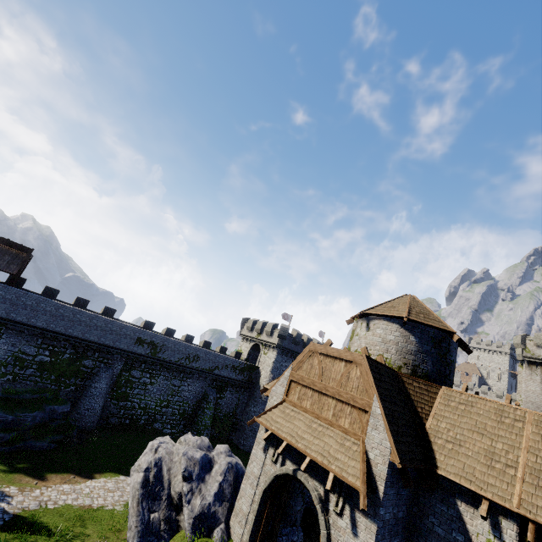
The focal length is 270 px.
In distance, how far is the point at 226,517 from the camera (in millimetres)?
12438

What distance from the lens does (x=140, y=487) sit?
41.3 feet

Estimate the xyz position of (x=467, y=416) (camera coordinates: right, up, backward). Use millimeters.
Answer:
(8128, -5996, -11188)

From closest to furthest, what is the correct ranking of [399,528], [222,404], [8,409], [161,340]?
[399,528]
[8,409]
[161,340]
[222,404]

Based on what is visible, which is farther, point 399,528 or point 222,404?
point 222,404

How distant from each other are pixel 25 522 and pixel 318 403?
16.9 meters

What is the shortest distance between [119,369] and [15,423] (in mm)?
9792

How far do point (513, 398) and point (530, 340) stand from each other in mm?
36556

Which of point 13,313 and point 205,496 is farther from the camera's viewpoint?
point 13,313

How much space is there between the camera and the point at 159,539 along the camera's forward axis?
1189 centimetres

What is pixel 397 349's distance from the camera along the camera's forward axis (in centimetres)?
1390

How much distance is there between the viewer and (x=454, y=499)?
9.75 metres

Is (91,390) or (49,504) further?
(91,390)

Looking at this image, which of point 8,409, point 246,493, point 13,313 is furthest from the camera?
point 13,313

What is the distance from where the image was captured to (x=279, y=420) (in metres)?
12.3

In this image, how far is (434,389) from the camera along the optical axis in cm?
1272

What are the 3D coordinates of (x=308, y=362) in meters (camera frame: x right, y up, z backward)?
(1.84, -4.50, -13.27)

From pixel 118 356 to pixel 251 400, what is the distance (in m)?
18.7

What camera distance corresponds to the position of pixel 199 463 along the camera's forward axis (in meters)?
13.5

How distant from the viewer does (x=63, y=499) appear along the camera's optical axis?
54.7 ft

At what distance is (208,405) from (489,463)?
31631 millimetres

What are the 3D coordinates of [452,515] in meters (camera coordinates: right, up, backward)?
(6.44, -8.66, -9.61)

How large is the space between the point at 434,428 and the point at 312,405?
5.10m
